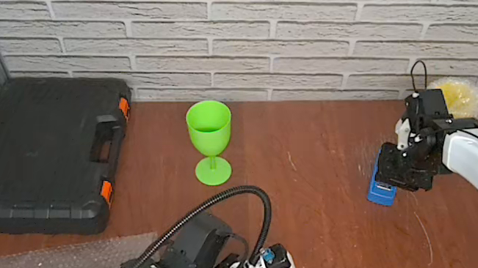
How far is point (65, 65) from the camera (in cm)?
119.1
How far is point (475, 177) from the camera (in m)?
0.697
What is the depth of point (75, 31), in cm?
111.9
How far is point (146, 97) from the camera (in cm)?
125.4
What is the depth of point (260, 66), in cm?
119.3
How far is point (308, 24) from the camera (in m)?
1.110
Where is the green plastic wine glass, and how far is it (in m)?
(208, 121), 1.009 m
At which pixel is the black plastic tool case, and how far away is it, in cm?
(43, 155), 103.3 cm
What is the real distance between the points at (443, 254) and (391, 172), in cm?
19.8
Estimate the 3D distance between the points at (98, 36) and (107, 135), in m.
0.216
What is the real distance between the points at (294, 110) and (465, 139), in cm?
52.9
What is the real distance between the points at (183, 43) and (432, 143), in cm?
58.9
